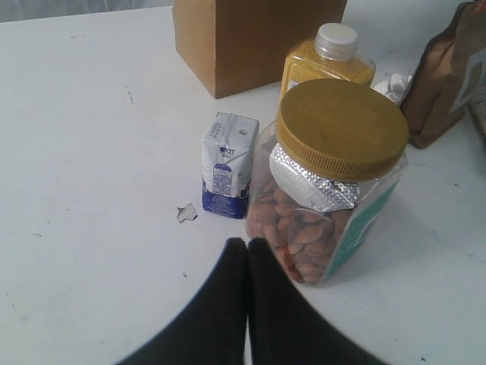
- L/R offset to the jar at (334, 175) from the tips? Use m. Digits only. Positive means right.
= +0.059
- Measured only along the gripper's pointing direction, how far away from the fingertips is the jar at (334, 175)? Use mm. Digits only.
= 126
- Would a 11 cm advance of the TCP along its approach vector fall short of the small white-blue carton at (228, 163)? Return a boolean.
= true
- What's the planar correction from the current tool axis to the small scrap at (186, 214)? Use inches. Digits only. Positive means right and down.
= (-2.3, +4.3)
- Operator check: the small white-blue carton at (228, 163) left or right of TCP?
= left
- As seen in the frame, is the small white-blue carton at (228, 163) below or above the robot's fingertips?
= above
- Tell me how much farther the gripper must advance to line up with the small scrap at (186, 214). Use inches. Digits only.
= 9.5
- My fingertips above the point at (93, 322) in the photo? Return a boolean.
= true
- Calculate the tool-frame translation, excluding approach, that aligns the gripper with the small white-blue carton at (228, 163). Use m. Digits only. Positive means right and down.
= (-0.013, +0.041)
